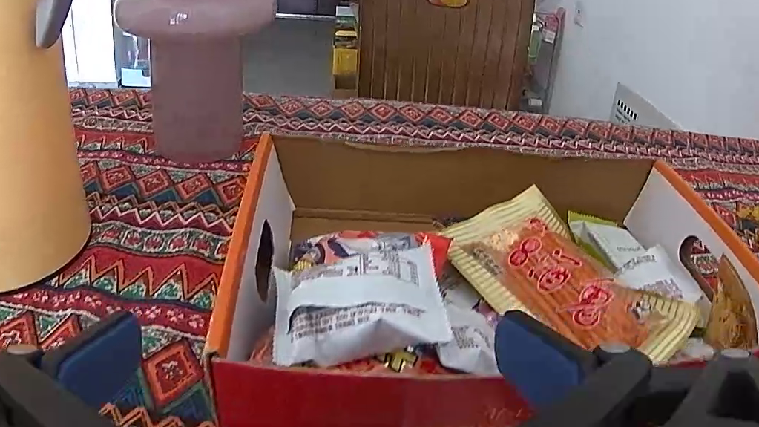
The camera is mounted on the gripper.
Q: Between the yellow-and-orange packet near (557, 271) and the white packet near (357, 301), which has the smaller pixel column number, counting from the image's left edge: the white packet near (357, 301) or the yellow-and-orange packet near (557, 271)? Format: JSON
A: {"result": "the white packet"}
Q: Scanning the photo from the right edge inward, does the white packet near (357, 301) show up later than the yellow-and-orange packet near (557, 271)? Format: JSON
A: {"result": "yes"}
